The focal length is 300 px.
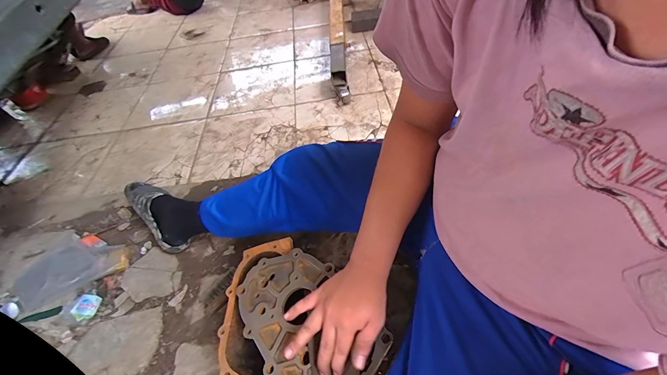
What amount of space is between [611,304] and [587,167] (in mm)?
97

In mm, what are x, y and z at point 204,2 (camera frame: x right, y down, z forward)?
(-982, -1401, 2285)

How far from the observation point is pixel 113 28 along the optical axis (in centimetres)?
208.3

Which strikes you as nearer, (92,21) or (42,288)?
(42,288)

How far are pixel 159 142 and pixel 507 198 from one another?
1.349 metres

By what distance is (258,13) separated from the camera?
2.172m

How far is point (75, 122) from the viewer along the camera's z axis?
4.507 ft

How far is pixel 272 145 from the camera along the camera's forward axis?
121.4cm

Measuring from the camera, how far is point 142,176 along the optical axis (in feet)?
3.693

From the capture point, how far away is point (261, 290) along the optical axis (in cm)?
55.5

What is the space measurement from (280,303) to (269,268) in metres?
0.073

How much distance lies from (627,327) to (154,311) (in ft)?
3.059

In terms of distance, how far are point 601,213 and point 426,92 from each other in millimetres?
247

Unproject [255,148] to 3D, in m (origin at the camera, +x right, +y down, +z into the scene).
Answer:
(-0.312, -0.154, 1.203)

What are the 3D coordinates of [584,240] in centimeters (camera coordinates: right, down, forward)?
(17.6, 3.7, 21.2)

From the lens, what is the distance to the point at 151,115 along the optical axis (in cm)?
140.0

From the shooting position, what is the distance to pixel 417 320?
423 millimetres

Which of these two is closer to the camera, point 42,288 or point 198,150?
point 42,288

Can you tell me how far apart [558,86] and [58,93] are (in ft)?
6.804

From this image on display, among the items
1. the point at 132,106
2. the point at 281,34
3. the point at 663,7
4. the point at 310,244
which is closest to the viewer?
the point at 663,7

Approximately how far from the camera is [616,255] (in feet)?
0.626

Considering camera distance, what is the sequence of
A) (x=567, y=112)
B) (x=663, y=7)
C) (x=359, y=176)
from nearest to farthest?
(x=663, y=7)
(x=567, y=112)
(x=359, y=176)

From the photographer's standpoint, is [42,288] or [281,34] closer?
[42,288]
